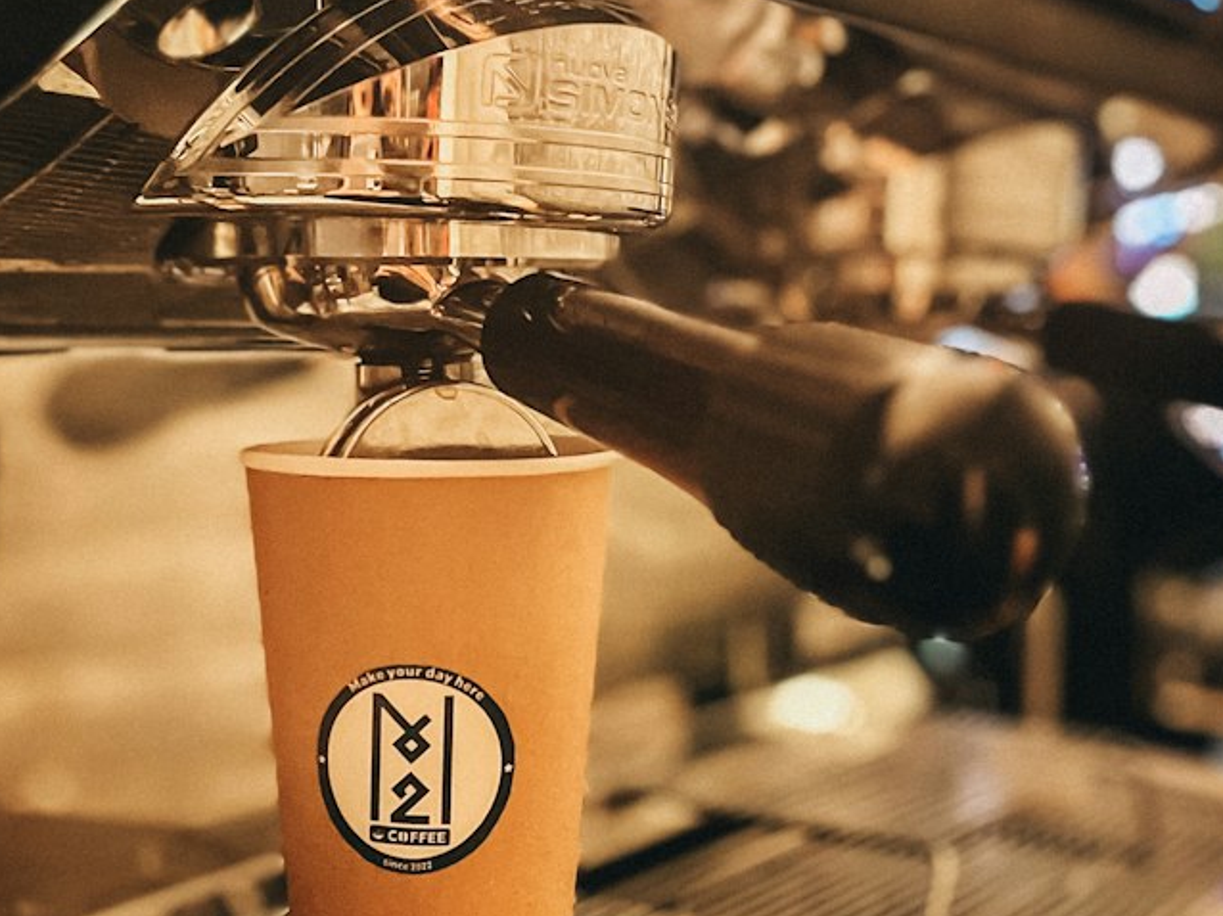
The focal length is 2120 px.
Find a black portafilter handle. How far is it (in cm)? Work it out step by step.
Location: (819, 445)
Edges: (487, 322), (1070, 543)
Span in the image = √((1070 − 487)² + (543 − 322)²) = 623 px
Real span ≈ 9.9 cm
Depth = focal length × real span ÷ span in the image = 2120 × 9.9 ÷ 623 = 33.7 cm
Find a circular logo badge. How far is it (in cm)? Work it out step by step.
Location: (416, 767)
Edges: (411, 667), (420, 869)
Span in the image = √((420 − 411)² + (869 − 667)²) = 202 px
Real span ≈ 4.3 cm
Depth = focal length × real span ÷ span in the image = 2120 × 4.3 ÷ 202 = 45.1 cm
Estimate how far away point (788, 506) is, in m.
0.34
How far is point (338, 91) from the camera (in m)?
0.43
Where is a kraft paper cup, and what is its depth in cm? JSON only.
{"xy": [428, 721], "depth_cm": 44.5}
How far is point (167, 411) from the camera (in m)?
0.62
